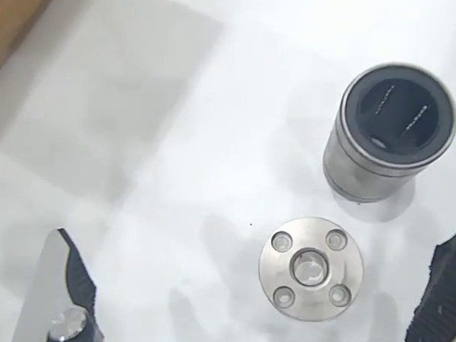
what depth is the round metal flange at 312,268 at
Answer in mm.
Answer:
212mm
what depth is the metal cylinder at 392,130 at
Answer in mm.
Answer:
185mm
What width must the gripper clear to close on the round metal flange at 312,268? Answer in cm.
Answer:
6.0cm
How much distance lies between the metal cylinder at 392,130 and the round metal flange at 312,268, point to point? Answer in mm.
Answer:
89mm
